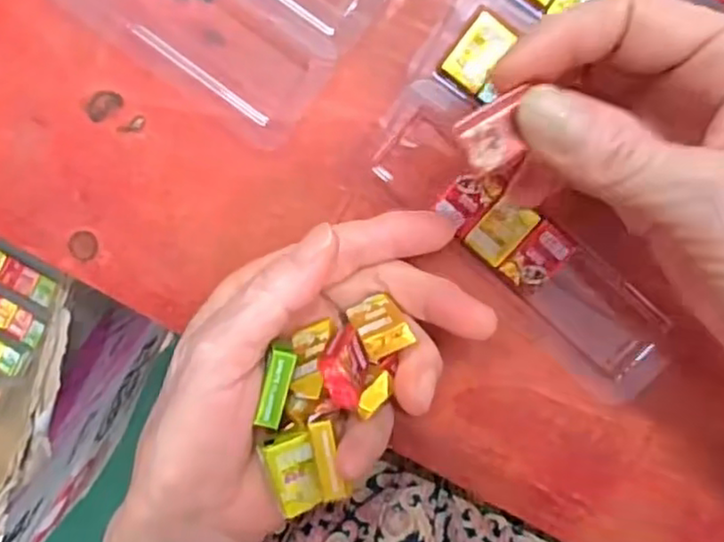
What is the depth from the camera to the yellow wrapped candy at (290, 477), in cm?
21.4
